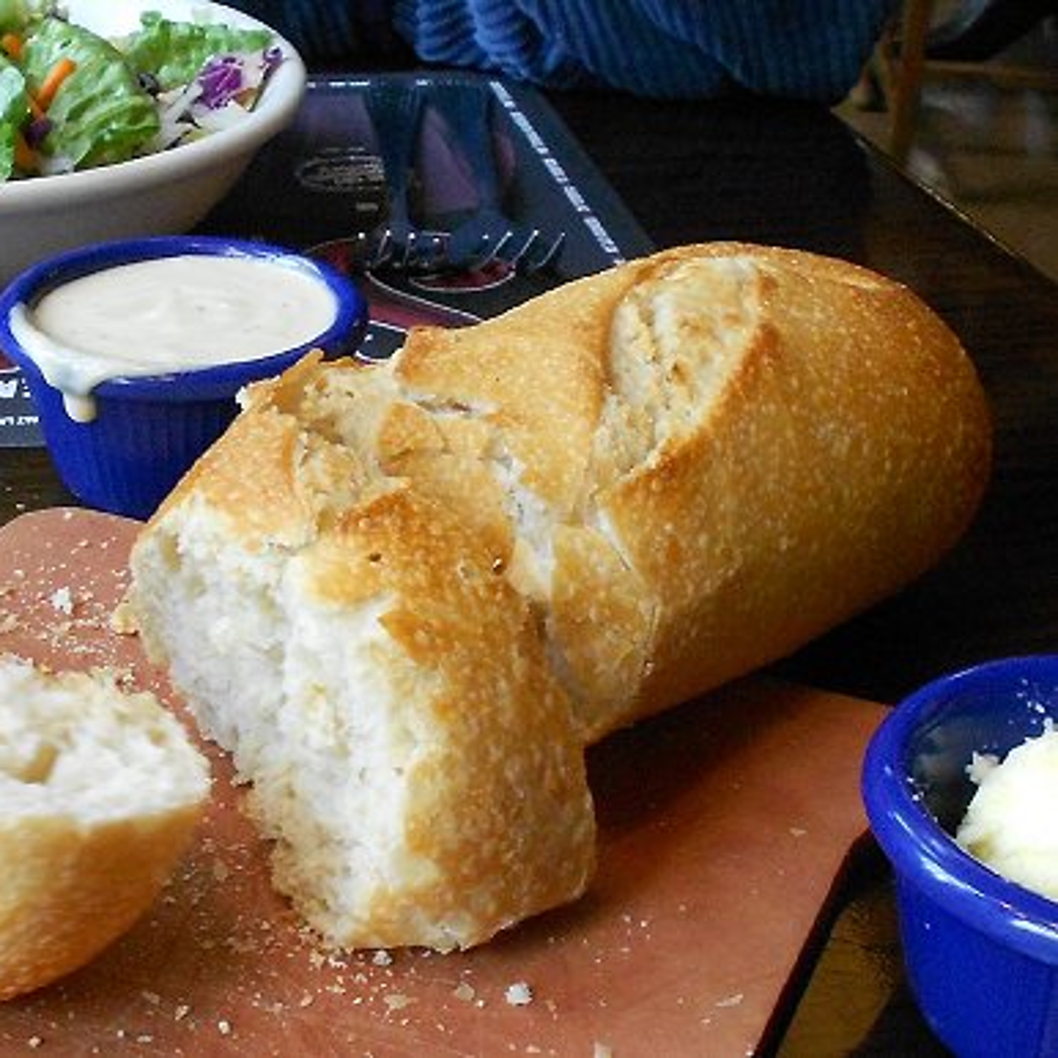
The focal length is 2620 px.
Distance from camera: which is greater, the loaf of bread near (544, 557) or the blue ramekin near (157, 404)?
The blue ramekin.
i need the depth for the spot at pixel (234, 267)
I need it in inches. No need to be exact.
~22 inches.
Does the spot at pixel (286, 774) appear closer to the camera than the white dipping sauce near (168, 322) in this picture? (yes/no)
Yes.
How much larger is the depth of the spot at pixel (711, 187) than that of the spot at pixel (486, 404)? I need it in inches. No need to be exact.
~10 inches.
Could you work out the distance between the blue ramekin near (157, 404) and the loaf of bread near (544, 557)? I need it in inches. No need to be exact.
~4 inches.
